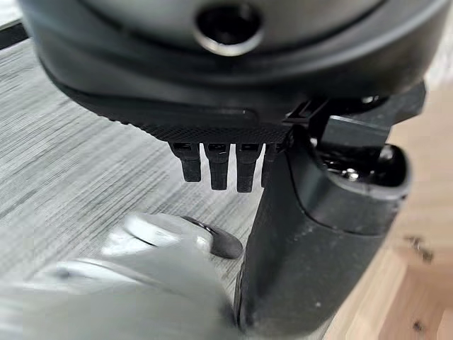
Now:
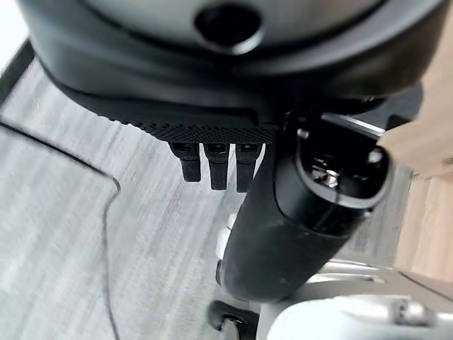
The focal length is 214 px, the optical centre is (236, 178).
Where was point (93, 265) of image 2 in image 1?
[105, 215]
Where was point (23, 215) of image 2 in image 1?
[49, 141]
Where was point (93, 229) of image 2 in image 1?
[116, 181]
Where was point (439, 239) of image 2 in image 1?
[391, 288]
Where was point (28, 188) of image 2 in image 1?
[65, 118]
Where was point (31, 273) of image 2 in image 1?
[35, 201]
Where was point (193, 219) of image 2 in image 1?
[210, 206]
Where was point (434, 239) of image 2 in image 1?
[388, 287]
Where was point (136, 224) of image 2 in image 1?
[158, 192]
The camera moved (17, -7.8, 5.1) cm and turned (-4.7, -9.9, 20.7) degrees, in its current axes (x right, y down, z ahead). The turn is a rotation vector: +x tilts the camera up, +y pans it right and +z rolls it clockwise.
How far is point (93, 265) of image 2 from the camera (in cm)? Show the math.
Match in image 1: (105, 215)
Lens distortion: small
Without the rotation = (105, 215) rotated by (4.7, 9.9, -20.7) degrees = (168, 229)
Shift in x = 168 - 93 = 75 px
Pixels from centre = 168 - 236 = -68 px
Depth = (focal length × move right - pixels from centre × move ahead) / shift = (214 × 17 - (-68) × 5.1) / 75 = (3638 - (-346.8)) / 75 = 3984.8 / 75 = 53.1 cm
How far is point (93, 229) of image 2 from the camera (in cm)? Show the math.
Match in image 1: (116, 181)
Lens distortion: small
Without the rotation = (116, 181) rotated by (4.7, 9.9, -20.7) degrees = (165, 197)
Shift in x = 165 - 93 = 72 px
Pixels from centre = 165 - 236 = -71 px
Depth = (focal length × move right - pixels from centre × move ahead) / shift = (214 × 17 - (-71) × 5.1) / 72 = (3638 - (-362.1)) / 72 = 4000.1 / 72 = 55.6 cm
